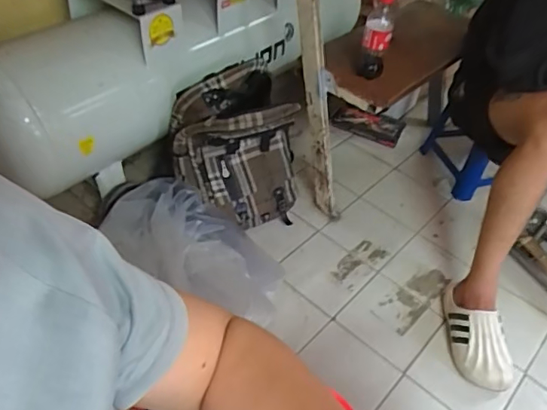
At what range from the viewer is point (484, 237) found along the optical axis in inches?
42.17

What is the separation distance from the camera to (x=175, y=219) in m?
1.059

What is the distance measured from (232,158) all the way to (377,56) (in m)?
0.400

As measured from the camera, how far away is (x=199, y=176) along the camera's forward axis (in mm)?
1193

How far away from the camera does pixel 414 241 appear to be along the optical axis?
1352 millimetres

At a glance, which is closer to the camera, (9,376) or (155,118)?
(9,376)

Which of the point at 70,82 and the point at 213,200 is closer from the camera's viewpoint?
the point at 70,82

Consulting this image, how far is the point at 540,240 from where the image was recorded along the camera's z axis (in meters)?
1.363

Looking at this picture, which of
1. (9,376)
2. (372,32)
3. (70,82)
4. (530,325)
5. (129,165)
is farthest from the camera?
(129,165)

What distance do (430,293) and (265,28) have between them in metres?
0.773

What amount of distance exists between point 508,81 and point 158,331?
3.315 ft

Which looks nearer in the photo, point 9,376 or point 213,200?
point 9,376

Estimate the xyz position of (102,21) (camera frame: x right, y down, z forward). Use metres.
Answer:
(-0.336, -0.359, 0.992)

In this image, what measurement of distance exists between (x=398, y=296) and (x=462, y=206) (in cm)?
38.3

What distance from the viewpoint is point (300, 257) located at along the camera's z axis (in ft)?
4.093

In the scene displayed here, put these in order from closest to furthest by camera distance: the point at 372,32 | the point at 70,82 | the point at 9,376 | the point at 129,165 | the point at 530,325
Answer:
the point at 9,376 → the point at 70,82 → the point at 372,32 → the point at 530,325 → the point at 129,165

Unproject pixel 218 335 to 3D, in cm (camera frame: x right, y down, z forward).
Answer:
(-4.2, 9.8, 38.1)

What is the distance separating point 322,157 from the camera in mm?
1291

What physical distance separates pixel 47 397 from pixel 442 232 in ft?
4.212

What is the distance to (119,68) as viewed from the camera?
3.290 feet

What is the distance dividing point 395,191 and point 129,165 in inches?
29.56

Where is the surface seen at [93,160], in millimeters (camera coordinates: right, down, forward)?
(-378, -94, 1059)

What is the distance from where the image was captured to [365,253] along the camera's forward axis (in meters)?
1.298
